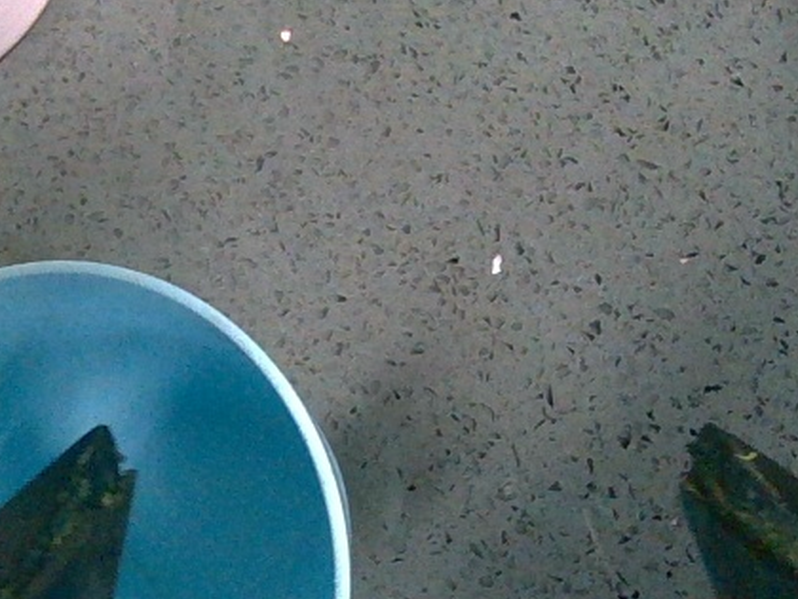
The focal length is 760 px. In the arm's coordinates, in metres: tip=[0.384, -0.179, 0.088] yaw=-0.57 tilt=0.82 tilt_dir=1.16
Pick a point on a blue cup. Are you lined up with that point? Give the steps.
Blue cup: pixel (0, 369)
Going straight down, the gripper lands at: (416, 446)
Gap right in the picture ≈ -0.065 m
Gap up in the picture ≈ 0.008 m
Picture right, in the arm's axes = (cos(yaw), sin(yaw)) = (cos(-0.57), sin(-0.57)) = (0.842, -0.540)
Picture up, in the arm's axes = (-sin(yaw), cos(yaw)) = (0.540, 0.842)
Move = gap right · picture right + gap up · picture up = -0.065 · (0.842, -0.540) + 0.008 · (0.540, 0.842) = (-0.050, 0.042) m
Target = tip + move = (0.384, -0.179) + (-0.050, 0.042) = (0.334, -0.137) m
Length of the move = √((-0.050)² + 0.042²) = 0.065 m
Lined up (within 0.02 m)? 0.065 ≥ 0.02, so no
